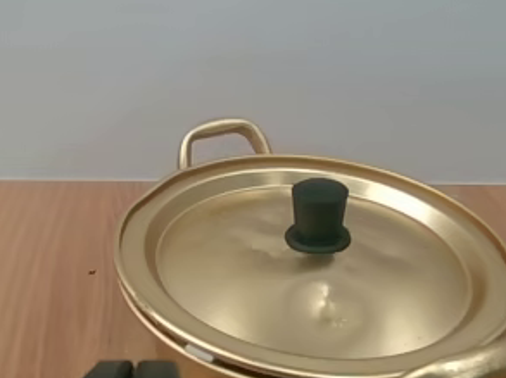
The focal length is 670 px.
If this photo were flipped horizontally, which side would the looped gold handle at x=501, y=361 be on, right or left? left
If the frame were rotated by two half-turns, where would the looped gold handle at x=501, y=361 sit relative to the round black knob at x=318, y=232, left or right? right
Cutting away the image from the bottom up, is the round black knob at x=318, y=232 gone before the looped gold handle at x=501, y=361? no
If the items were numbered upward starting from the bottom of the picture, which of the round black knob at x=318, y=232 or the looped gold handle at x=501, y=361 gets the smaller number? the looped gold handle
